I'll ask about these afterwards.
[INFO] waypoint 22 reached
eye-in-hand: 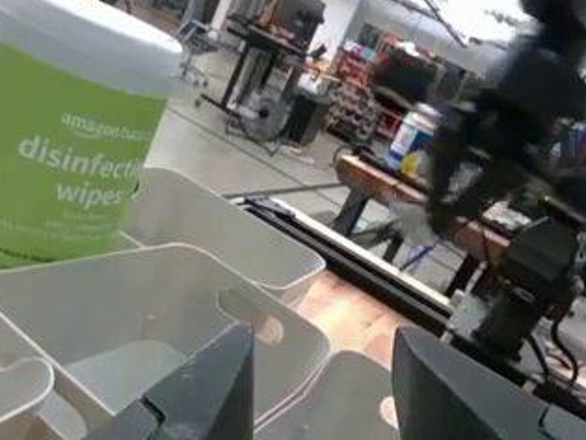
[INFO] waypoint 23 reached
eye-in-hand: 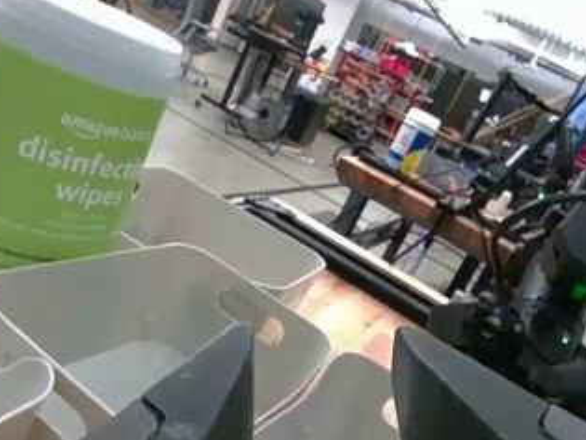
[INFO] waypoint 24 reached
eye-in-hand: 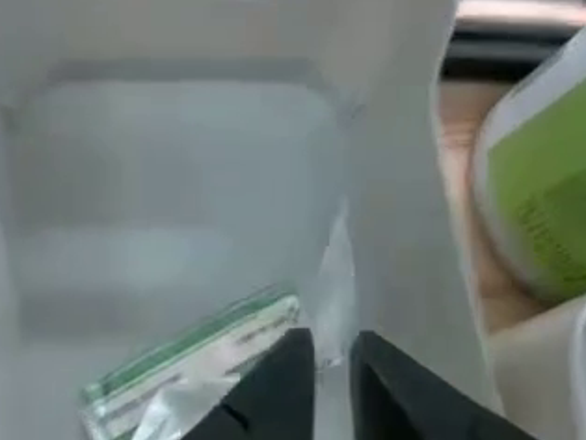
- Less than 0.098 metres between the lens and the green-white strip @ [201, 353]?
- No
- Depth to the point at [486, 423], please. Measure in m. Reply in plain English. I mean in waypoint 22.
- By my estimate, the point at [486, 423] is 0.070 metres from the camera.
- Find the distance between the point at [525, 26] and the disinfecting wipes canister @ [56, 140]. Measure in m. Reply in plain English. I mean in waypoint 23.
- The actual distance between the point at [525, 26] and the disinfecting wipes canister @ [56, 140] is close to 5.072 metres.
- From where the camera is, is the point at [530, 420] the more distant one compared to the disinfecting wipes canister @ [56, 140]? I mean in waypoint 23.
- No
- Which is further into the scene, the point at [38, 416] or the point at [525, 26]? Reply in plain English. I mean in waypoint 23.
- Of the point at [38, 416] and the point at [525, 26], the one with the larger depth is the point at [525, 26].
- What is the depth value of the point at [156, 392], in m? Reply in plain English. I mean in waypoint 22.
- From the lens, the point at [156, 392] is about 0.077 metres away.
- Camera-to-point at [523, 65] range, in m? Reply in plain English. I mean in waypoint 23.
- The point at [523, 65] has a depth from the camera of 4.810 metres.
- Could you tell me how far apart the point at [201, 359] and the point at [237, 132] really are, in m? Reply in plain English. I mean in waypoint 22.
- Straight-line distance, the point at [201, 359] to the point at [237, 132]: 4.962 metres.
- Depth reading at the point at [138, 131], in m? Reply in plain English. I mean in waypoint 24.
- The estimated depth of the point at [138, 131] from the camera is 0.216 metres.
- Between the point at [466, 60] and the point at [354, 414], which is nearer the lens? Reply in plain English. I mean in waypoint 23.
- Of the two, the point at [354, 414] and the point at [466, 60], the one nearest the camera is the point at [354, 414].
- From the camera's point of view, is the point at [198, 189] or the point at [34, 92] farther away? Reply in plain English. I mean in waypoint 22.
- Comparing how far the point at [34, 92] and the point at [198, 189] are from the camera, the farther is the point at [198, 189].
